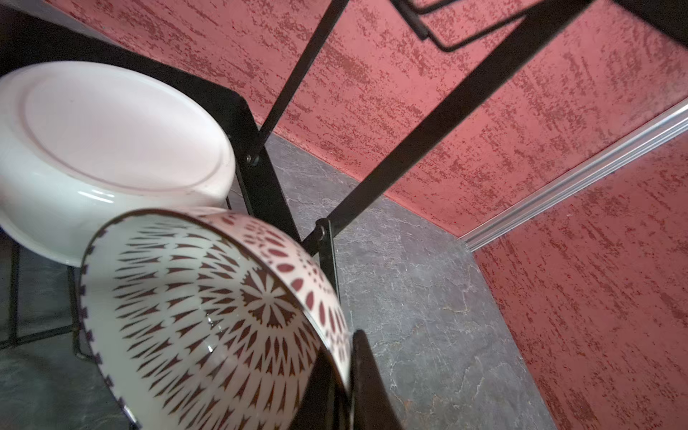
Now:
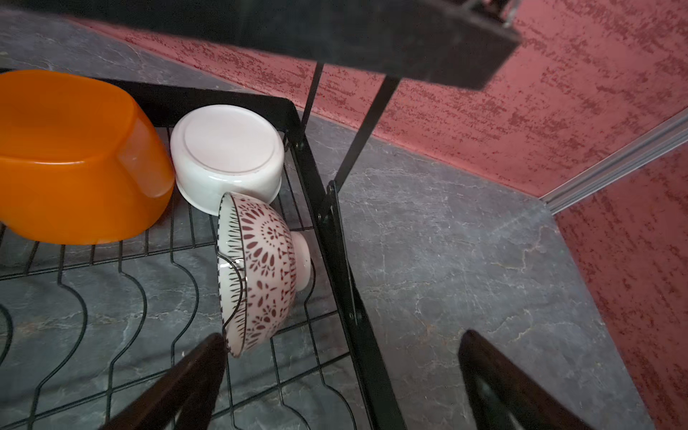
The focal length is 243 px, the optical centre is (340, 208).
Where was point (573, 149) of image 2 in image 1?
[489, 198]
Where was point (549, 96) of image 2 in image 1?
[483, 151]
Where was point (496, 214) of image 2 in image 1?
[438, 254]
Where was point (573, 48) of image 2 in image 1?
[506, 113]
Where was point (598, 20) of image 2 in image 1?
[526, 95]
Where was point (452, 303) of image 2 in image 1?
[422, 364]
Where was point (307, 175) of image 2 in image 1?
[264, 202]
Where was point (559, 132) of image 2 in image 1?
[483, 183]
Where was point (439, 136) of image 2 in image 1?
hidden
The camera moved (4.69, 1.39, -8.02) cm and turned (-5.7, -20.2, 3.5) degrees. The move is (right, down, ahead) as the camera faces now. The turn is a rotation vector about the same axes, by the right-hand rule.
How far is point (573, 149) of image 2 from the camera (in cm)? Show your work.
In image 1: (489, 198)
Lens distortion: small
Without the rotation = (489, 198) rotated by (5.7, 20.2, -3.5) degrees = (649, 149)
Shift in x = 649 - 573 = 76 px
Pixels from centre = 649 - 340 = 309 px
Depth = (focal length × move right - pixels from centre × move ahead) / shift = (243 × 4.69 - 309 × (-8.02)) / 76 = (1139.67 - (-2478.18)) / 76 = 3617.85 / 76 = 47.6 cm
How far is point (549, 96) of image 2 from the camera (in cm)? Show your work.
In image 1: (483, 151)
Lens distortion: small, but non-square pixels can throw off triangulation
Depth ≈ 39.5 cm
